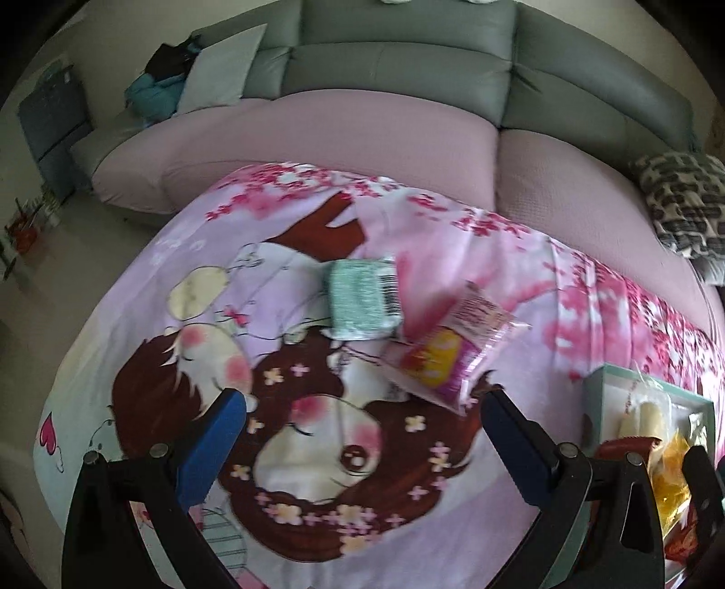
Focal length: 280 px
1. Camera distance of the spot at (239, 258), in millimetres? Tell me briefly.
250 millimetres.
2. Is the distance from the camera to the spot at (199, 174) greater than the distance to the spot at (191, 289)? Reply YES or NO.
YES.
3. closer one? the spot at (411, 320) / the spot at (214, 200)
Tell me briefly.
The spot at (411, 320), it seems.
4. Which is farther away in this picture, the spot at (407, 346) or the spot at (327, 96)? Answer in a sentence.
The spot at (327, 96) is further.
